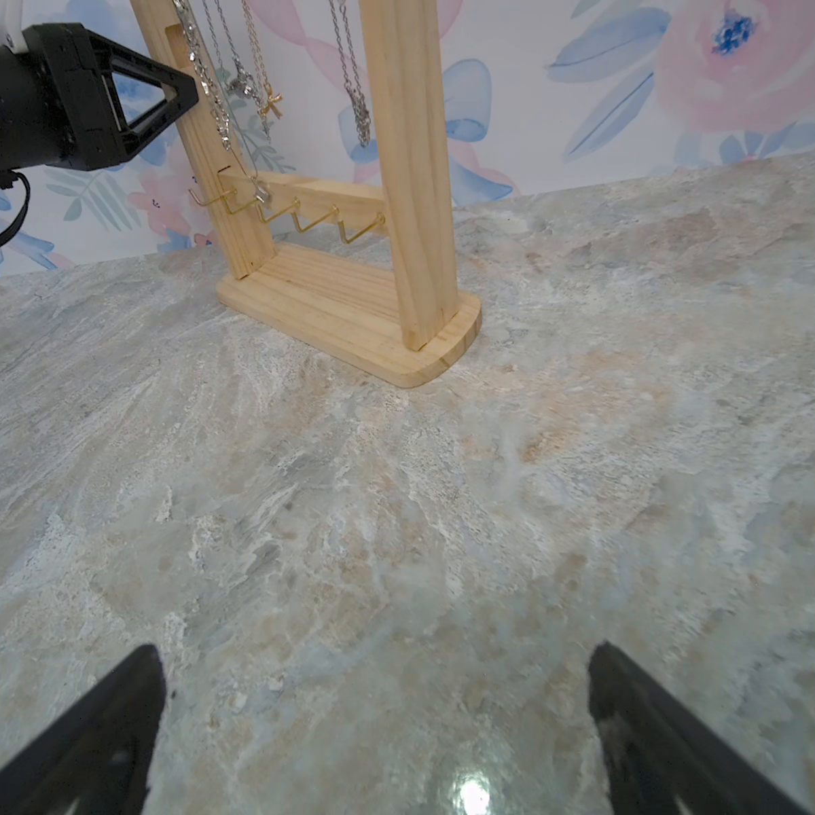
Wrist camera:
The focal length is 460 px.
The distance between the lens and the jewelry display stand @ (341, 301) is 14 inches.
